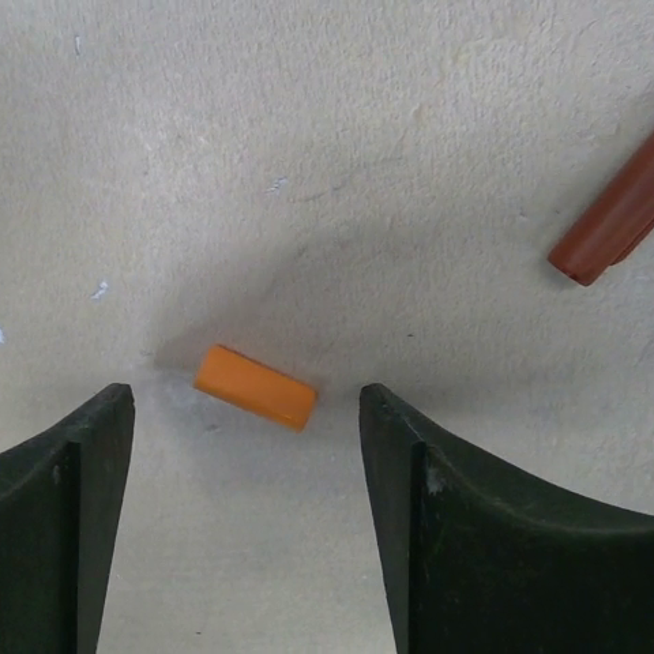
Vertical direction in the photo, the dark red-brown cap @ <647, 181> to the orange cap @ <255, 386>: down.
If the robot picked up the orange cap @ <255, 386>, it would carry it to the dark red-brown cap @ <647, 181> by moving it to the right in the frame.
